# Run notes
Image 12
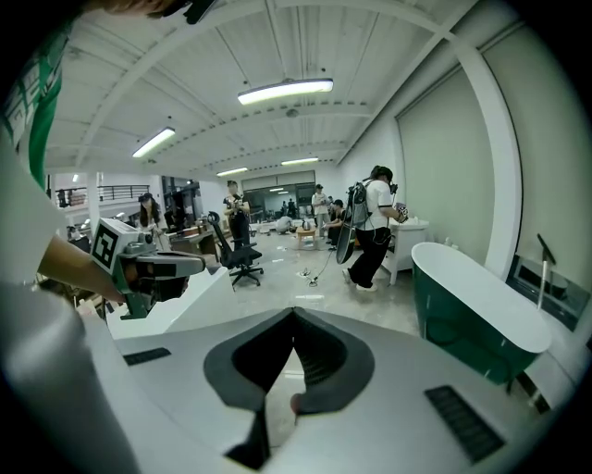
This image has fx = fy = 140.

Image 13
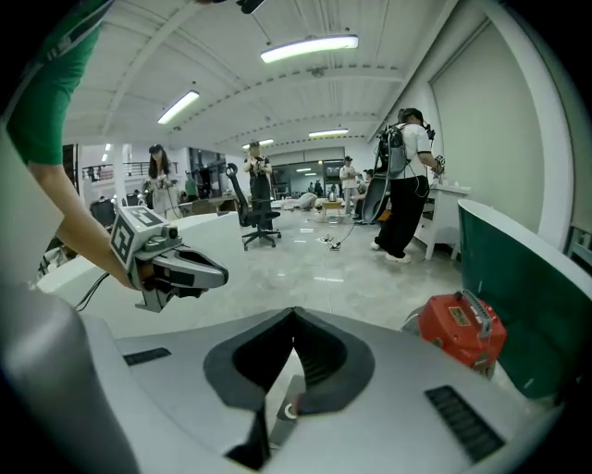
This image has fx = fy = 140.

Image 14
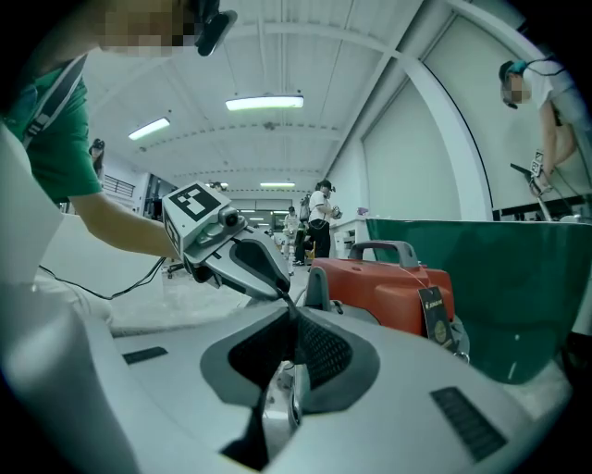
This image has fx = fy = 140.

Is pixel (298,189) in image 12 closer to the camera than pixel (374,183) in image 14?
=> nope
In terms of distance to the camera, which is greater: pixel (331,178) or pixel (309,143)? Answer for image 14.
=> pixel (331,178)
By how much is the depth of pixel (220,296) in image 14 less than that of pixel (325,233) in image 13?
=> 3.9 feet
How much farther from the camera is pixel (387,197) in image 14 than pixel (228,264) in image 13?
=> 2.3 feet
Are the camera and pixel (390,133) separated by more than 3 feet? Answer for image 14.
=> yep
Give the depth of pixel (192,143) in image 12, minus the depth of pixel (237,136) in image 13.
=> -5.5 feet
